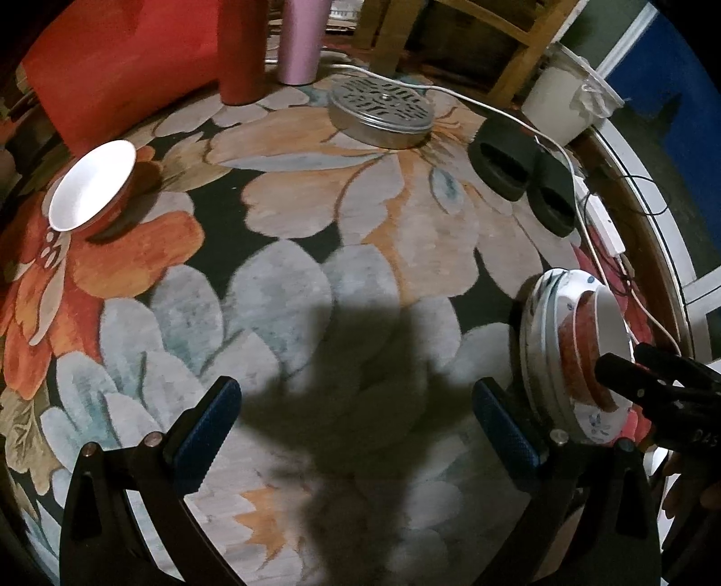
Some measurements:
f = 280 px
distance from the spot at [512, 424] to the round perforated metal tin at [381, 111] is roughly 12.5 inches
distance from the spot at [165, 238] to the spot at [432, 316] is roughly 9.5 inches
distance from the spot at [326, 194] to the spot at [209, 112] is roughly 8.6 inches
distance from the spot at [216, 244] to the spot at [467, 475] is roughly 11.1 inches
The round perforated metal tin at [381, 111] has a depth from the camera of 10.3 inches.
Of the spot at [209, 112] and the spot at [165, 238], the one sitting further away is the spot at [209, 112].
